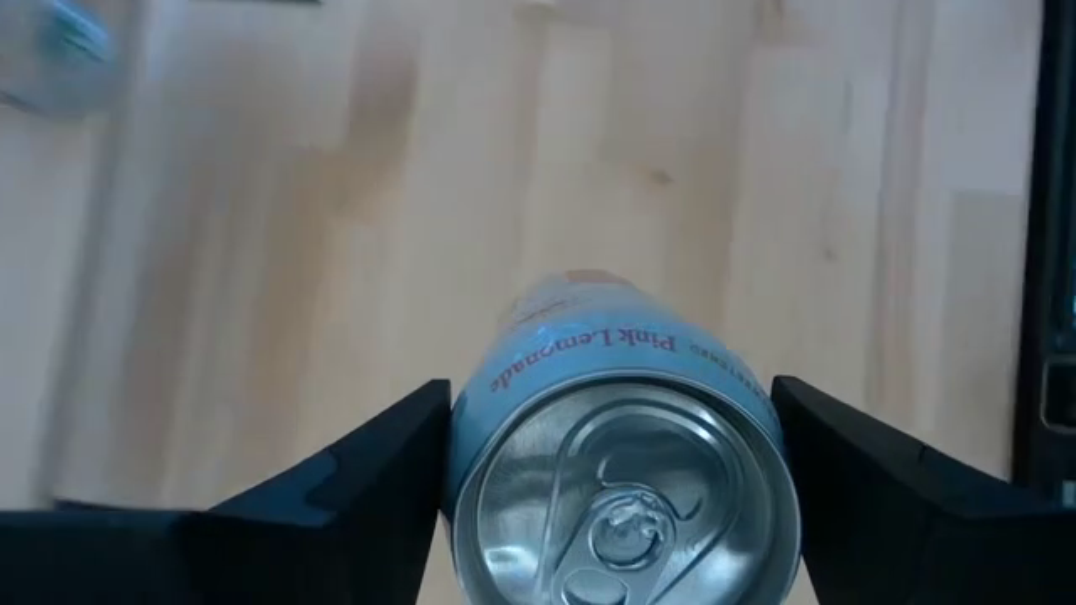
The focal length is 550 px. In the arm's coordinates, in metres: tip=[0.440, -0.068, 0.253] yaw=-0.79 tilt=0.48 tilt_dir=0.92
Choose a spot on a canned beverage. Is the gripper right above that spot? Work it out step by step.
Canned beverage: pixel (622, 505)
Spot straight below the gripper: (593, 403)
Offset right in the image ~ 0.004 m
Offset up in the image ~ -0.015 m
Image right, in the arm's axes = (cos(yaw), sin(yaw)) = (cos(-0.79), sin(-0.79)) = (0.704, -0.710)
Image up, in the arm's axes = (-sin(yaw), cos(yaw)) = (0.710, 0.704)
Move = offset right * image right + offset up * image up = 0.004 * (0.704, -0.710) + (-0.015) * (0.710, 0.704) = (-0.008, -0.013) m
New position = tip + move = (0.440, -0.068) + (-0.008, -0.013) = (0.432, -0.081) m
Distance to move = sqrt((-0.008)**2 + (-0.013)**2) = 0.015 m
Lined up (within 0.02 m)? 0.015 < 0.02, so yes
